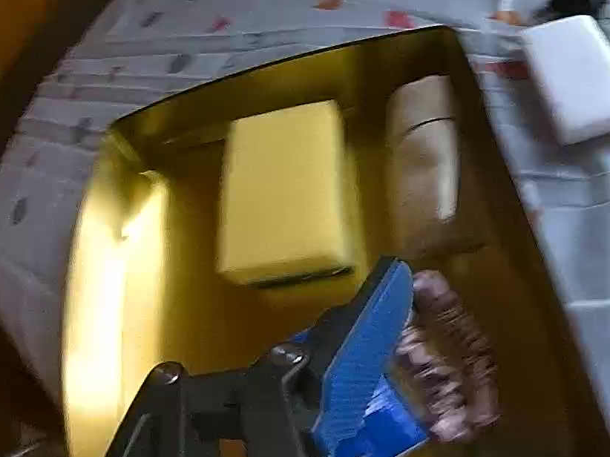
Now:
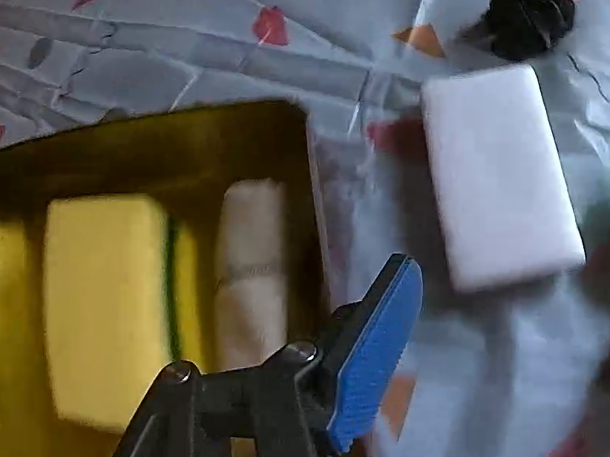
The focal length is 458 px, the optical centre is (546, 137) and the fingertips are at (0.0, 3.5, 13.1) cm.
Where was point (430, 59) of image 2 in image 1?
[517, 27]
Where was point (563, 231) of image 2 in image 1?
out of view
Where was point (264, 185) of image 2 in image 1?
[430, 79]
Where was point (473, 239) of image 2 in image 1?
[570, 105]
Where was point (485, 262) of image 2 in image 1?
[581, 118]
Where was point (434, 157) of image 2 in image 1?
[534, 71]
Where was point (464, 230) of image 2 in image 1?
[564, 101]
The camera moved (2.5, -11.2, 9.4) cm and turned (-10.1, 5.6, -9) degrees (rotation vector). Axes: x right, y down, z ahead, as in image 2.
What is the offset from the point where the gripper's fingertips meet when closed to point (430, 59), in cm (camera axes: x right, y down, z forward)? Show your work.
In image 1: (517, 27)
Lens distortion: small
Corrected for the turn = (517, 27) rotated by (10.1, -5.6, 9) degrees = (494, -72)
Disparity in y = -72 - 59 = -131 px
Pixels from centre = -72 - 137 = -209 px
Depth = (focal length * move down - pixels from centre * move ahead) / disparity = (458 * (-11.2) - (-209) * 9.4) / (-131) = (-5129.6 - (-1964.6)) / (-131) = -3165 / (-131) = 24.2 cm
Right of the camera ~ -6.4 cm
Down from the camera ~ -4.3 cm
From the fingertips = (right, down, depth) - fingertips = (-6.4, -4.3, 24.2) - (0.0, 3.5, 13.1) = (-6.4, -7.8, 11.1) cm
Between the fingers? no
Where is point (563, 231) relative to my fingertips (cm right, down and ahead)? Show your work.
In image 1: out of view, so can't triangulate
Estimated depth ~ 19.2 cm
Right of the camera = (x - centre x) * depth / focal length = (563 - 546) * 19.2 / 458 = 0.7 cm
Down from the camera = (y - centre y) * depth / focal length = (231 - 137) * 19.2 / 458 = 3.9 cm
From the fingertips = (right, down, depth) - fingertips = (0.7, 3.9, 19.2) - (0.0, 3.5, 13.1) = (0.7, 0.4, 6.1) cm
Between the fingers? no
